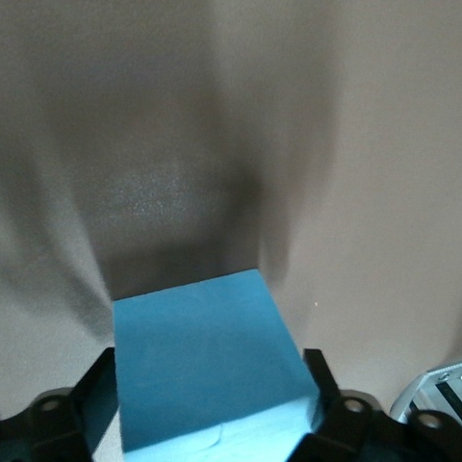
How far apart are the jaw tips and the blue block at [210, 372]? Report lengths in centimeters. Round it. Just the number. 5
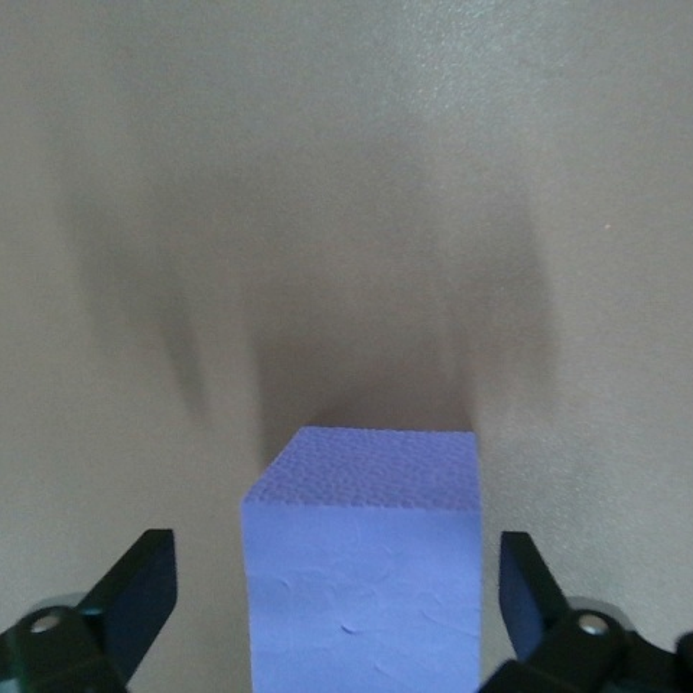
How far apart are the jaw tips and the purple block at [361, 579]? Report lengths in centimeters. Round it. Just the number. 3
